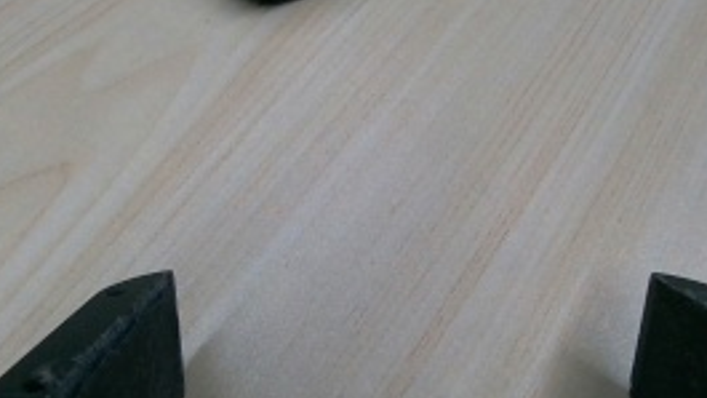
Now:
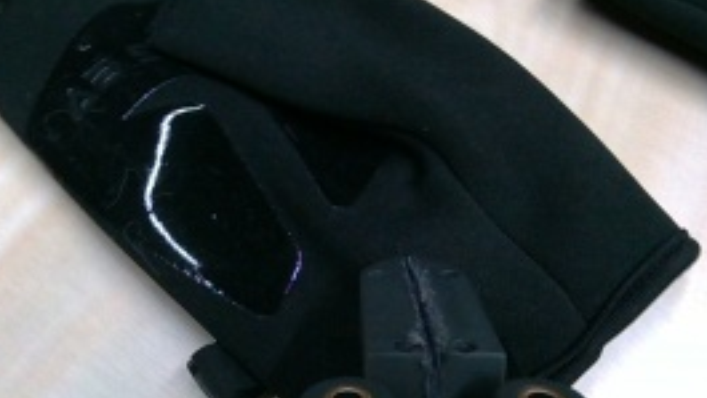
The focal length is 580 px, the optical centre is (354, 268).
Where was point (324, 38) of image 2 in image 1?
out of view
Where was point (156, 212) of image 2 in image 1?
out of view
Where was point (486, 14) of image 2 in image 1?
out of view
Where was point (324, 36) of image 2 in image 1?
out of view
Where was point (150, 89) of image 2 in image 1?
out of view
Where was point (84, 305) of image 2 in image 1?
out of view
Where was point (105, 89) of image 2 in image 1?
out of view
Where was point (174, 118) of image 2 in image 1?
out of view
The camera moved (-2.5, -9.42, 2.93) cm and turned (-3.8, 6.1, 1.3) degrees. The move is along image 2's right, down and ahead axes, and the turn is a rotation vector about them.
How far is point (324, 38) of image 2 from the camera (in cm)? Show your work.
Same point in image 1: out of view, so can't triangulate
Estimated depth: about 12.2 cm
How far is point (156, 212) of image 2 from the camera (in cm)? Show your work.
Same point in image 1: out of view, so can't triangulate
Estimated depth: about 10.1 cm
